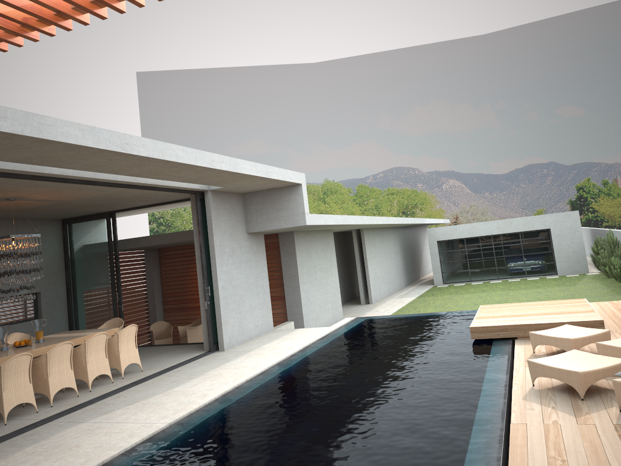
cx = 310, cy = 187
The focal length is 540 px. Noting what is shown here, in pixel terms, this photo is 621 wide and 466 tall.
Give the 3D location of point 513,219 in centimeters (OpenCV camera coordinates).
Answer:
(944, 149, 2495)

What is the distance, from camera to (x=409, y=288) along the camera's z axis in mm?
25948

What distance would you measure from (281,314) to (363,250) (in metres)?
6.95

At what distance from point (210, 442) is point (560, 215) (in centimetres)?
2244

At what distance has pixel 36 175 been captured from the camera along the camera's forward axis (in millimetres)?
7342

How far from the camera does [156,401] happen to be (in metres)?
7.39

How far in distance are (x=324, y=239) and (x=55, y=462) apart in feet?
39.4

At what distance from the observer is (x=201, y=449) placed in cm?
537

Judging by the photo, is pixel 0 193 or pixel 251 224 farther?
pixel 251 224

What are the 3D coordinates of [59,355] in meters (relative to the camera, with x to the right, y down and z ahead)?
(-3.72, 2.48, 7.94)

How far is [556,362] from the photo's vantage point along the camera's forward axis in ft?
19.7

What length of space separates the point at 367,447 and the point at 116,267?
374 inches

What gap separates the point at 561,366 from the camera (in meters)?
5.81

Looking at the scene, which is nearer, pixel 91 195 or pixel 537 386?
pixel 537 386

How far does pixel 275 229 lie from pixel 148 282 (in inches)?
245

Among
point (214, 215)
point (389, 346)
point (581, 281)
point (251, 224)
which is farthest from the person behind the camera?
point (581, 281)

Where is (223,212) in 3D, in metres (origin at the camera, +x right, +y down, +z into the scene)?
(-1.87, 0.53, 11.49)

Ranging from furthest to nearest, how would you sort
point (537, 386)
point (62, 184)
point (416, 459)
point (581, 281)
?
point (581, 281) → point (62, 184) → point (537, 386) → point (416, 459)

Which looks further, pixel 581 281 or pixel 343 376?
pixel 581 281

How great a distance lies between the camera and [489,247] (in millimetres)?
25390

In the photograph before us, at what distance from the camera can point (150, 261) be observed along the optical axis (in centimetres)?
1653

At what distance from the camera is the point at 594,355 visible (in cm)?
609

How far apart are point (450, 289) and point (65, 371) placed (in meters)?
18.5
